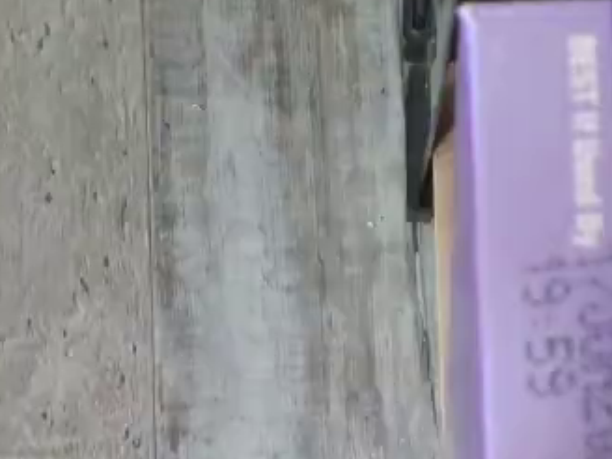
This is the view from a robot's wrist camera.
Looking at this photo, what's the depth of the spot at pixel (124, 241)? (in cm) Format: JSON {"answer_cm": 37.4}
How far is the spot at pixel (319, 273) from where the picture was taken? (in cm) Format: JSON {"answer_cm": 37.0}
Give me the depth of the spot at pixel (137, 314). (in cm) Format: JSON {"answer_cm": 37.0}
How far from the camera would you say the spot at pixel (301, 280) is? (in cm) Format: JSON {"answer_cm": 36.9}
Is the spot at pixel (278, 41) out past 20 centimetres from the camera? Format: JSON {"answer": true}
